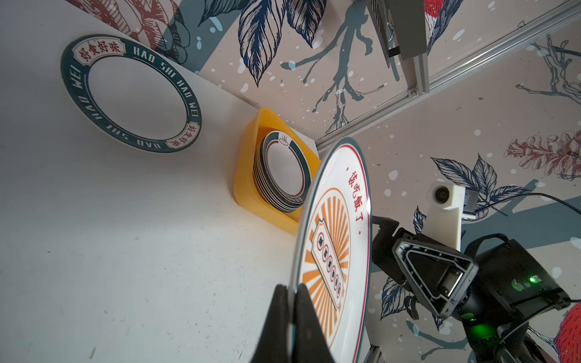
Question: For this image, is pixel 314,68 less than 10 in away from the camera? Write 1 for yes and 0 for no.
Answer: 0

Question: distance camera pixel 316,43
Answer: Around 477 mm

